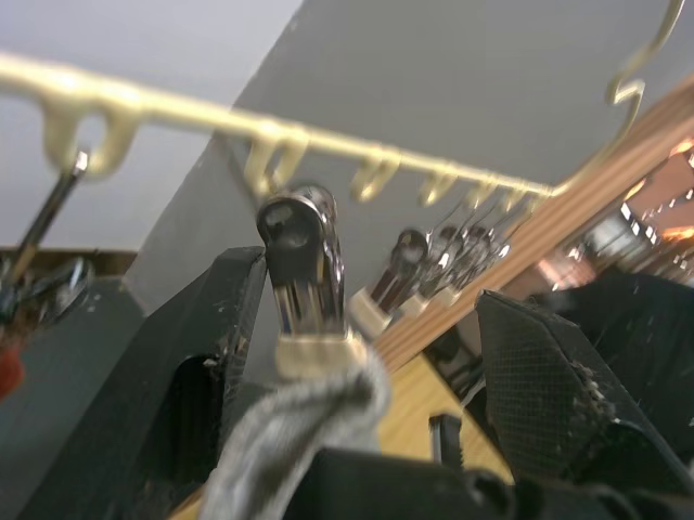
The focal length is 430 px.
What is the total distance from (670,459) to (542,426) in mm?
18

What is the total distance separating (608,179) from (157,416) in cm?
55.3

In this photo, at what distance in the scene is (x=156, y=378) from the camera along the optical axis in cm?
6.1

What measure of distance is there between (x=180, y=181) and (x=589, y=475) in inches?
37.45

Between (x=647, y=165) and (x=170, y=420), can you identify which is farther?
(x=647, y=165)

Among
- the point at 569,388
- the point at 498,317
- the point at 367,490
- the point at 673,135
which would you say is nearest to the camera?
the point at 367,490

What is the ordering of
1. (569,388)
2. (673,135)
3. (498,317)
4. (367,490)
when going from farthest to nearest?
(673,135)
(498,317)
(569,388)
(367,490)

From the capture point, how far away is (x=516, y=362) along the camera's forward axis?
85mm

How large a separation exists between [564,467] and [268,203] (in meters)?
0.083

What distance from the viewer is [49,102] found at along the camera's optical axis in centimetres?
9.4

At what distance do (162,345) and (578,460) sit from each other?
6.7 centimetres

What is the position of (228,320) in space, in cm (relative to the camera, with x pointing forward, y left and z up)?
(7.0, 1.9, -1.0)

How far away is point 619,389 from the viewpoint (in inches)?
2.72

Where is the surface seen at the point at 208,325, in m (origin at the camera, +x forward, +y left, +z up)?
(0.068, 0.022, -0.011)

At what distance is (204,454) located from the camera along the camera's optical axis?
68 millimetres

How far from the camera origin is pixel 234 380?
71 mm

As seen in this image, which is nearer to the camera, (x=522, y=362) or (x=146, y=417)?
(x=146, y=417)

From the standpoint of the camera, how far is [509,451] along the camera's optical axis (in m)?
0.083

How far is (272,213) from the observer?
4.12 inches

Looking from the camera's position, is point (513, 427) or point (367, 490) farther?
point (513, 427)

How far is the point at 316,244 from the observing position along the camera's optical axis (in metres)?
0.105

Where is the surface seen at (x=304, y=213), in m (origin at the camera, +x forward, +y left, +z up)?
(0.105, 0.010, 0.011)
